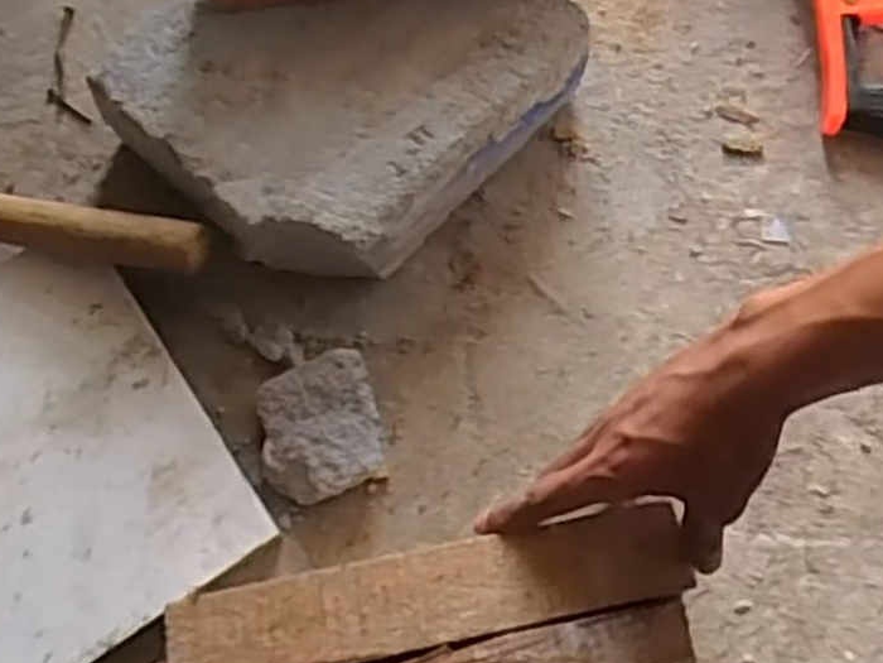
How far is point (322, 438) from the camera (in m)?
0.528
